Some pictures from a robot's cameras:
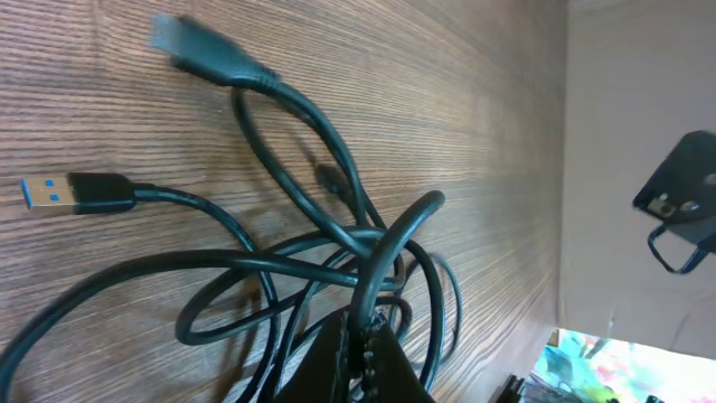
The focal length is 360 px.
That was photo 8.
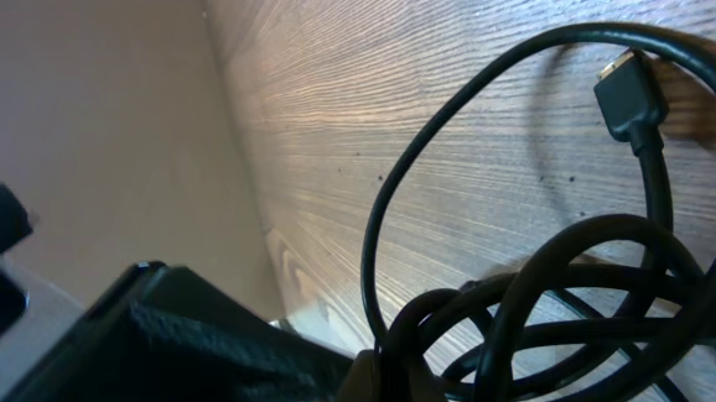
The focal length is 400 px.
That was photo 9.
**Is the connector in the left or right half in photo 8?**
left

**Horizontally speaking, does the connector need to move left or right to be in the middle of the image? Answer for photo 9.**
left

